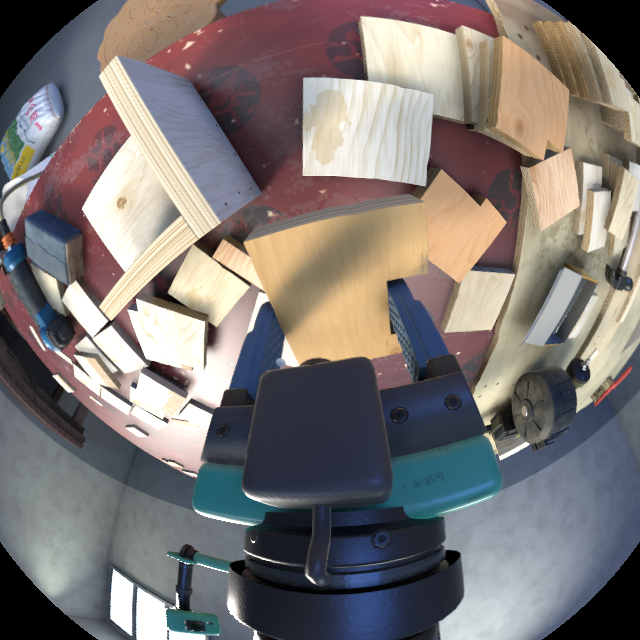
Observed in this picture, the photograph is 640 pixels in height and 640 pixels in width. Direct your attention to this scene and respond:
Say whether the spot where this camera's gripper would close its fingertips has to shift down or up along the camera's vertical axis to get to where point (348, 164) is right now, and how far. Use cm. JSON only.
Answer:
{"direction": "up", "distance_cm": 9.4}

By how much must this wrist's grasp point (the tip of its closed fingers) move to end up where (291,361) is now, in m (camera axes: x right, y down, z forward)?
(-0.040, 0.059, 0.144)

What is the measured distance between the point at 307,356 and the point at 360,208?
86mm

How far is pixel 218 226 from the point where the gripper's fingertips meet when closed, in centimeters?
13.1

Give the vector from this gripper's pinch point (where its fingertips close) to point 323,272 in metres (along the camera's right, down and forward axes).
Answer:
(-0.005, -0.011, -0.025)

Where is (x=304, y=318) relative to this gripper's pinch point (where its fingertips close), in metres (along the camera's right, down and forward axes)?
(-0.015, 0.009, -0.009)

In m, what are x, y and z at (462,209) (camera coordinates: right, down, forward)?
(0.114, -0.089, 0.150)

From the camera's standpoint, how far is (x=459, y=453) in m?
0.039

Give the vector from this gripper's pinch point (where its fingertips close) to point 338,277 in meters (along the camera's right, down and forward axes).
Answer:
(0.002, -0.009, -0.023)

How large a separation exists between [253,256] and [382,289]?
61 mm

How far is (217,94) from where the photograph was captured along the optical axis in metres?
0.108

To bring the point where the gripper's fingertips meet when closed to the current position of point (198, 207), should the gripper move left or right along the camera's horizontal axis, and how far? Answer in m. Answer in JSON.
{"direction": "left", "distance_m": 0.064}

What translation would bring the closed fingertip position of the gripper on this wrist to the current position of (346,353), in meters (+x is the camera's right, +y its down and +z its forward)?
(0.009, 0.030, 0.008)

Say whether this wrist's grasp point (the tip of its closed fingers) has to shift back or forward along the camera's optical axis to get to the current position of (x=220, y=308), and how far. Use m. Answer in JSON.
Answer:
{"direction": "forward", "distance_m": 0.095}

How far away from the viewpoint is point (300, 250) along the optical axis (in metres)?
0.096

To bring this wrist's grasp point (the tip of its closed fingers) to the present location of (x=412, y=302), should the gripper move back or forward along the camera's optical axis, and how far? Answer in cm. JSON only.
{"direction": "back", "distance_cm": 3.2}

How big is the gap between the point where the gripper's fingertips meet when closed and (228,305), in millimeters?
134

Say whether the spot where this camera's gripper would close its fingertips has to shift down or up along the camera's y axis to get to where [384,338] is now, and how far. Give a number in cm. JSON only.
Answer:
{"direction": "down", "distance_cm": 2.0}

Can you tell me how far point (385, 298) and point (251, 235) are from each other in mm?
70

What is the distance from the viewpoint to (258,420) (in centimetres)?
4.1
